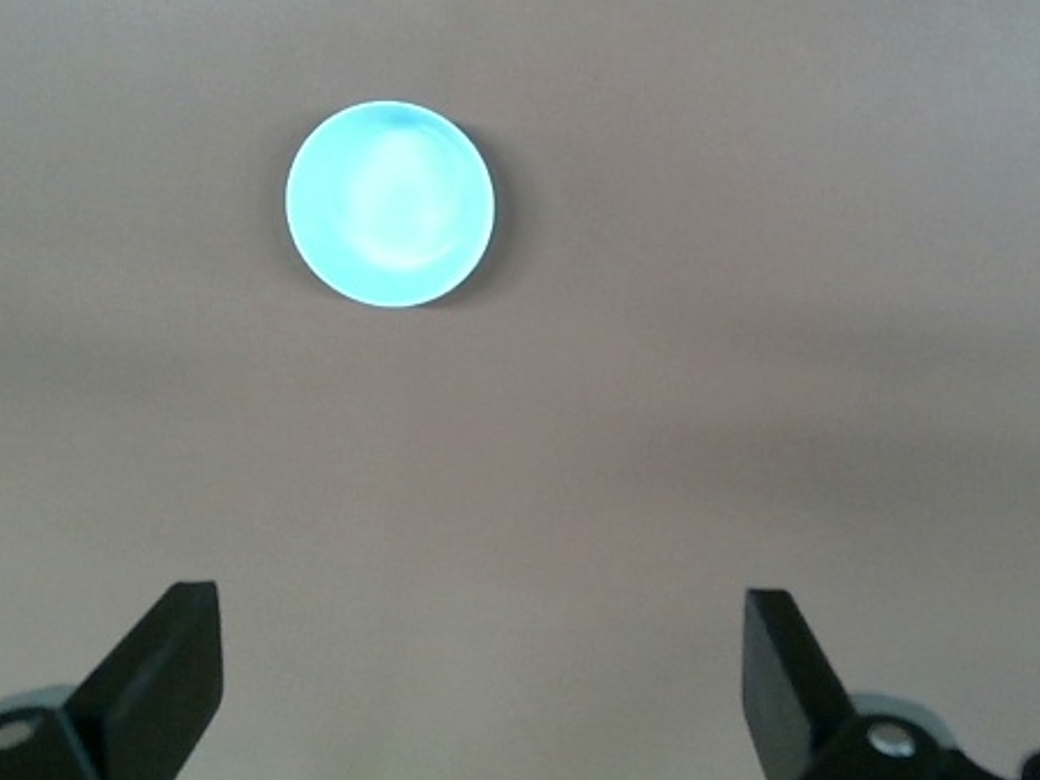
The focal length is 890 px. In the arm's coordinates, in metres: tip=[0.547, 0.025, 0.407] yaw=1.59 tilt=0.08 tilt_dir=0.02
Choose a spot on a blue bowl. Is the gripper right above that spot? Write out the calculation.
Blue bowl: pixel (387, 203)
Spot straight below the gripper: (525, 254)
Gap right in the picture: about -0.084 m
Gap up in the picture: about 0.034 m
Picture right, in the arm's axes = (cos(yaw), sin(yaw)) = (cos(1.59), sin(1.59)) = (-0.019, 1.000)
Picture up, in the arm's axes = (-sin(yaw), cos(yaw)) = (-1.000, -0.019)
Move = gap right * picture right + gap up * picture up = -0.084 * (-0.019, 1.000) + 0.034 * (-1.000, -0.019) = (-0.032, -0.085) m
Goal = tip + move = (0.547, 0.025) + (-0.032, -0.085) = (0.515, -0.060) m
Distance to move = sqrt((-0.032)^2 + (-0.085)^2) = 0.091 m
Lined up (within 0.02 m)? 0.091 >= 0.02, so no
